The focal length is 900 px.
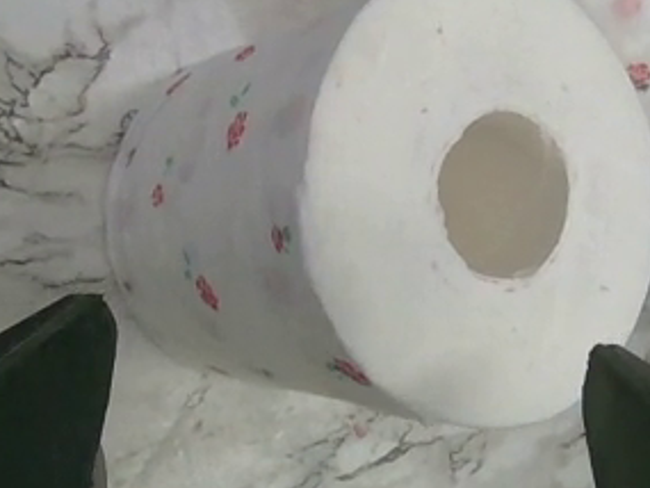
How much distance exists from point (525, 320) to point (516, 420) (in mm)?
23

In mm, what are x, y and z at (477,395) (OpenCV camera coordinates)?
(34, 33, 194)

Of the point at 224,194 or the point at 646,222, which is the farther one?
the point at 646,222

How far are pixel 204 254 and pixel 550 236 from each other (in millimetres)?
83

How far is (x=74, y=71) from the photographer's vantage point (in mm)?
266

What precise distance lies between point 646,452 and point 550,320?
3.88 inches

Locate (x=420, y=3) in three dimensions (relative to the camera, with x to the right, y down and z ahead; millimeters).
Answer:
(20, -51, 189)

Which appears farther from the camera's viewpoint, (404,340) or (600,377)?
(404,340)

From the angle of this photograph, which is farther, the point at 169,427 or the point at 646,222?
the point at 169,427

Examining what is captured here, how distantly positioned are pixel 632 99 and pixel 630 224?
32mm

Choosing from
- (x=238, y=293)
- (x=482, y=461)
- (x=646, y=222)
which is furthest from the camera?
(x=482, y=461)

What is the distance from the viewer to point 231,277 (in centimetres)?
20.7

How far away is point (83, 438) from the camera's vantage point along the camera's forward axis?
0.138 metres

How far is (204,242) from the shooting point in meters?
0.214

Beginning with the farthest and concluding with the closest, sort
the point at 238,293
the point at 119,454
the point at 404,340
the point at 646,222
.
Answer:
the point at 119,454 > the point at 646,222 > the point at 238,293 > the point at 404,340

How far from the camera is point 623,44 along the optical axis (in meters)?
0.267

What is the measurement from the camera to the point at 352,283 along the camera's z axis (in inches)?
7.03

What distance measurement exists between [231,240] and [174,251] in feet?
0.106

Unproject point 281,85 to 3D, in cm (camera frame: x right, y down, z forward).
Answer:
(-0.9, -3.4, 19.2)

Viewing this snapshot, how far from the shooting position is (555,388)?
0.679 feet

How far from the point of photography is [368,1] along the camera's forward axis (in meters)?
0.184

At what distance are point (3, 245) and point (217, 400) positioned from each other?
82 millimetres

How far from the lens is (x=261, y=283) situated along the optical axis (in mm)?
195
